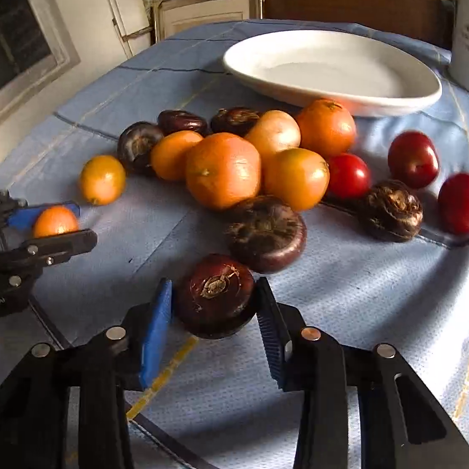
Check whether the width of the orange at (223, 165) is under 0.018 metres. Return a boolean.
Answer:
false
Identify the one closer to the camera: the plate at (293, 67) or the dark chestnut at (267, 234).
Answer:
dark chestnut
In the actual world, the dark chestnut at (267, 234) is how far from the red fruit at (412, 156) in meters? Just the number.
Answer:
0.113
